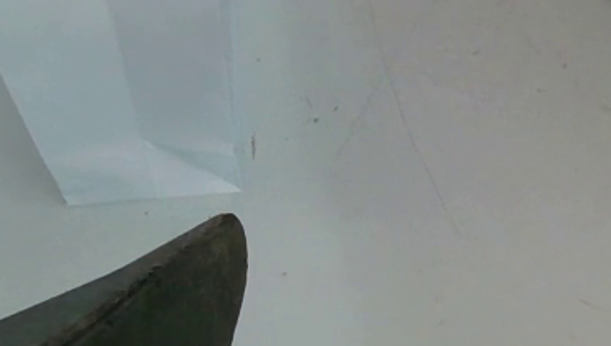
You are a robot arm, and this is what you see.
Say which is nearer to the lens: pixel column 206, row 38 or pixel column 439, row 94.
A: pixel column 439, row 94 B: pixel column 206, row 38
Answer: B
Tell me which of pixel column 373, row 225 and pixel column 48, row 2 sits nearer to the lens.
A: pixel column 48, row 2 B: pixel column 373, row 225
Answer: A
From the viewpoint of this shot, is pixel column 441, row 271 under 60 centimetres away?
A: No B: Yes
Answer: B
the depth at pixel column 288, row 227?
A: 87.3 centimetres B: 155.0 centimetres C: 49.2 centimetres
Answer: C
Distance of pixel column 482, row 135 from the lens?
A: 37.3 centimetres B: 53.0 centimetres C: 75.5 centimetres D: 26.2 centimetres
Answer: B
If I drew a straight line from pixel column 288, row 227 to pixel column 439, row 94, how long would it be?
A: 7.9 centimetres B: 5.6 centimetres C: 16.2 centimetres D: 11.4 centimetres
Answer: C
